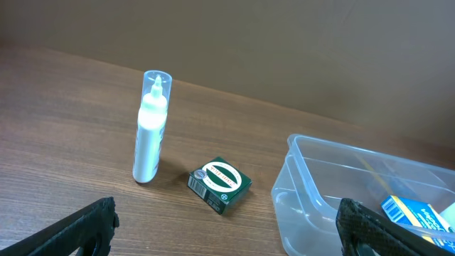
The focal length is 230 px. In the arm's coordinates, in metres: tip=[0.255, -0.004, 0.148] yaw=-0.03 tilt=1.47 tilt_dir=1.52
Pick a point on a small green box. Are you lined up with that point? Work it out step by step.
Small green box: pixel (220, 184)
Where the gripper would land if lowered straight down: below the image
Gap right in the image ≈ 0.029 m
Gap up in the image ≈ 0.152 m
Image right, in the arm's axes = (cos(yaw), sin(yaw)) = (cos(-0.03), sin(-0.03)) = (1.000, -0.030)
Image up, in the arm's axes = (-sin(yaw), cos(yaw)) = (0.030, 1.000)
Move = gap right × image right + gap up × image up = 0.029 × (1.000, -0.030) + 0.152 × (0.030, 1.000) = (0.034, 0.151) m
Target = tip + move = (0.255, -0.004) + (0.034, 0.151) = (0.289, 0.147) m
Length of the move = √(0.034² + 0.151²) = 0.155 m
Lined up (within 0.02 m)? 0.155 ≥ 0.02, so no
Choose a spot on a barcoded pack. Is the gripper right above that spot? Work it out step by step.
Barcoded pack: pixel (408, 212)
Where the gripper would land if lowered straight down: below the image
Gap right in the image ≈ 0.316 m
Gap up in the image ≈ 0.164 m
Image right, in the arm's axes = (cos(yaw), sin(yaw)) = (cos(-0.03), sin(-0.03)) = (1.000, -0.030)
Image up, in the arm's axes = (-sin(yaw), cos(yaw)) = (0.030, 1.000)
Move = gap right × image right + gap up × image up = 0.316 × (1.000, -0.030) + 0.164 × (0.030, 1.000) = (0.321, 0.155) m
Target = tip + move = (0.255, -0.004) + (0.321, 0.155) = (0.576, 0.151) m
Length of the move = √(0.321² + 0.155²) = 0.356 m
Lined up (within 0.02 m)? 0.356 ≥ 0.02, so no
